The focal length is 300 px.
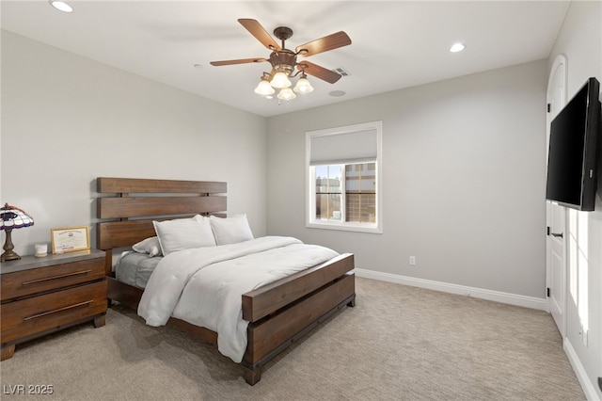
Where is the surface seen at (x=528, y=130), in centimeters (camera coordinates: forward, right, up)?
(328, 250, 77)

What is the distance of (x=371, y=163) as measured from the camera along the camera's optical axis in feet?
14.8

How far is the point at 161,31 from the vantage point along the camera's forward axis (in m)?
2.68

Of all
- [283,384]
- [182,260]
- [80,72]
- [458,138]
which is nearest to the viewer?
[283,384]

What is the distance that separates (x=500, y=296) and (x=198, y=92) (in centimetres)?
467

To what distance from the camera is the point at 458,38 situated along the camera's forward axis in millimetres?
2781

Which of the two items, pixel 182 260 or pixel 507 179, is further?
pixel 507 179

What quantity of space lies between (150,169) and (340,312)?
2.88 m

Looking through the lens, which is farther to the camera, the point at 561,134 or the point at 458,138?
the point at 458,138

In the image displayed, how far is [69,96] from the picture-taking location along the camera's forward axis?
10.0 ft

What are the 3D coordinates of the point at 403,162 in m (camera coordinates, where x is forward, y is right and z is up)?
(4.13, 1.42, 0.53)

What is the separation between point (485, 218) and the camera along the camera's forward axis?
11.6 feet

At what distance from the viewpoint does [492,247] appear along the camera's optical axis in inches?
138

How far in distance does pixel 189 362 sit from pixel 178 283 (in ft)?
1.98

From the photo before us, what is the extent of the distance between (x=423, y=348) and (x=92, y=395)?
2.39 meters

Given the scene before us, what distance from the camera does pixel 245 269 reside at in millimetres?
2432

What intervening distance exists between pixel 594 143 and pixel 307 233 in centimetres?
389

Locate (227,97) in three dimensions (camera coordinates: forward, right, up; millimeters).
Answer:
(4406, -1093, 1524)

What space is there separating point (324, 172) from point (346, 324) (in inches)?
108

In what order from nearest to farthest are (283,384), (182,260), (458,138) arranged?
(283,384)
(182,260)
(458,138)

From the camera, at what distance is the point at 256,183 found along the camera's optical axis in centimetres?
534

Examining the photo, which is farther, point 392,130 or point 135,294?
point 392,130

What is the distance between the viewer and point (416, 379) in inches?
80.7
